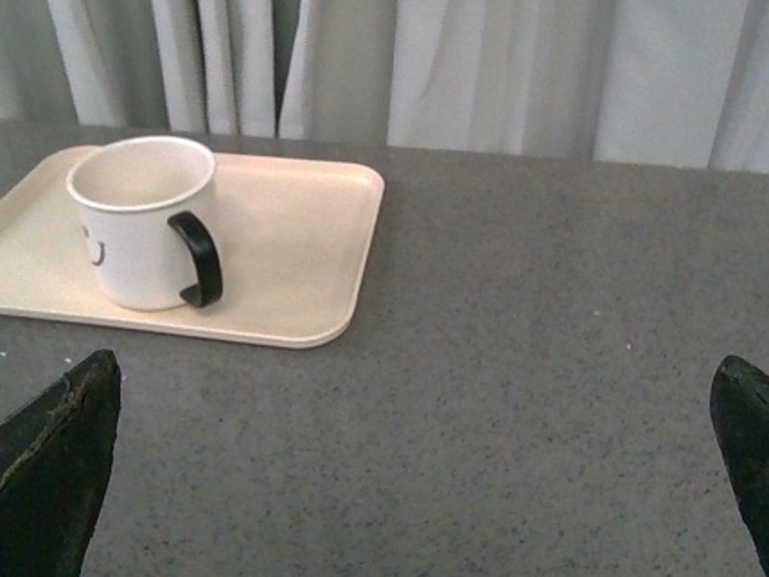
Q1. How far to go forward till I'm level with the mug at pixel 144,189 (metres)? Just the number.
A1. 0.374

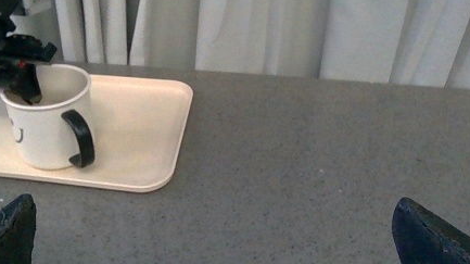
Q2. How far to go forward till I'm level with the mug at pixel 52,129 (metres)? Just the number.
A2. 0.299

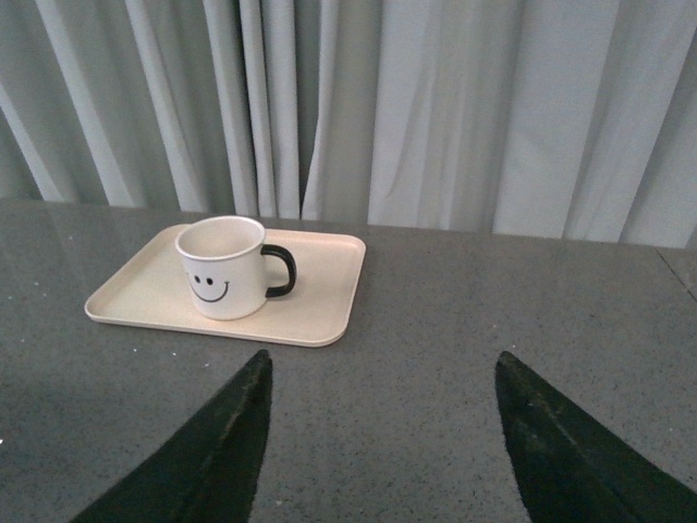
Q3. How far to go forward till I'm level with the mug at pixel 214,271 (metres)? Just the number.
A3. 0.299

